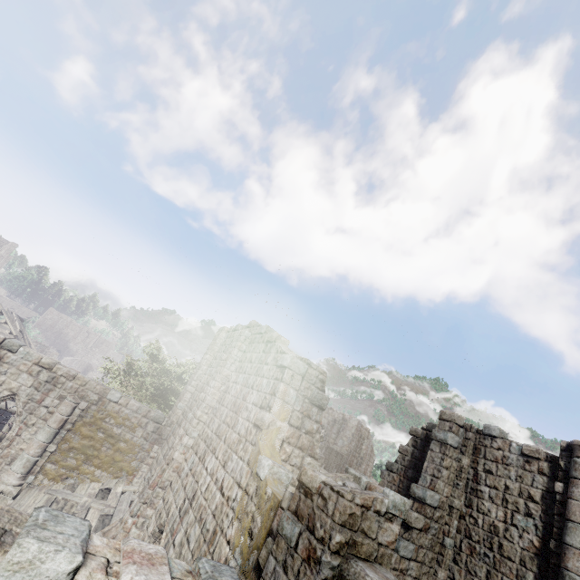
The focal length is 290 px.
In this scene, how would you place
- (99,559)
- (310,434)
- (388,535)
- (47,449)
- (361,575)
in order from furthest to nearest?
(47,449), (310,434), (388,535), (361,575), (99,559)

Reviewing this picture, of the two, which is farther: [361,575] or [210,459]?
[210,459]

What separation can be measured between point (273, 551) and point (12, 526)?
372 centimetres

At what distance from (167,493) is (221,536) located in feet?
17.9

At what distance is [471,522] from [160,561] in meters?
12.3

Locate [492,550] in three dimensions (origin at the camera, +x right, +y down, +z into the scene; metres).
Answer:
(7.00, 9.00, 10.02)

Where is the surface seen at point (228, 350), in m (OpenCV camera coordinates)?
(-3.00, 2.96, 14.23)

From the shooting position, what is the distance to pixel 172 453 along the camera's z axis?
1180 cm

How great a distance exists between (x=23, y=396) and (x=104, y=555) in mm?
14512

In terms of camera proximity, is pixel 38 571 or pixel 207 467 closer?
pixel 38 571

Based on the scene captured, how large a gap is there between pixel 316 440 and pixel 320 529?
5167 mm

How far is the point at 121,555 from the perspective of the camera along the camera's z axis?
356 centimetres

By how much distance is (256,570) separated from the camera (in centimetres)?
538

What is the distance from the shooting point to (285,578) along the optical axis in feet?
14.4

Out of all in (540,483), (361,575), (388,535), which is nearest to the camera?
(361,575)

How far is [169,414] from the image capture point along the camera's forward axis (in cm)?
1694

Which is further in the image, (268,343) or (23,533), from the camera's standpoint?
(268,343)

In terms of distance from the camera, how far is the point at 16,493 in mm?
12359

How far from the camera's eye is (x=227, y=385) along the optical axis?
41.2 feet

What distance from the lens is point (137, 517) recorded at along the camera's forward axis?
10.8m

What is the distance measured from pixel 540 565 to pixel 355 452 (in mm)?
21645

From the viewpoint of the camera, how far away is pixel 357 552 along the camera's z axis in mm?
4285

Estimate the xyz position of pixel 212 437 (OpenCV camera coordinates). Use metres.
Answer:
(-2.85, 5.41, 10.65)
